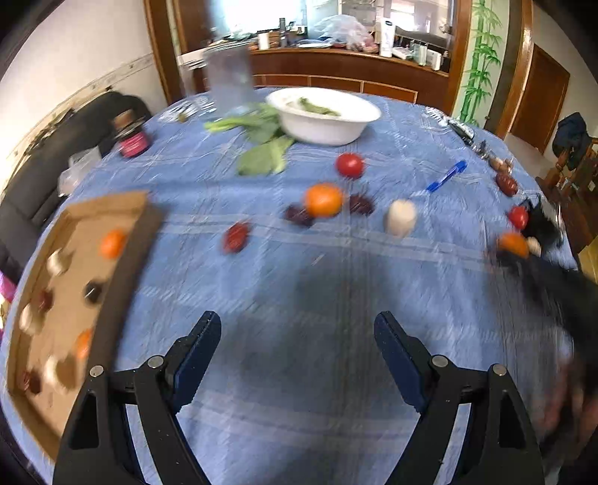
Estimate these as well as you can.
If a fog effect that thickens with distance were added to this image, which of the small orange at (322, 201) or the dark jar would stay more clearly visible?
The small orange.

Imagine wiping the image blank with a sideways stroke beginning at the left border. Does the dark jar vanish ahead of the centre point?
Yes.

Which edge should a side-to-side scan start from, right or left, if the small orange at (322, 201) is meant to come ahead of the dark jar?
Right.

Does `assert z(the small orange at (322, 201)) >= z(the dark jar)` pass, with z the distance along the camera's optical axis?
No.

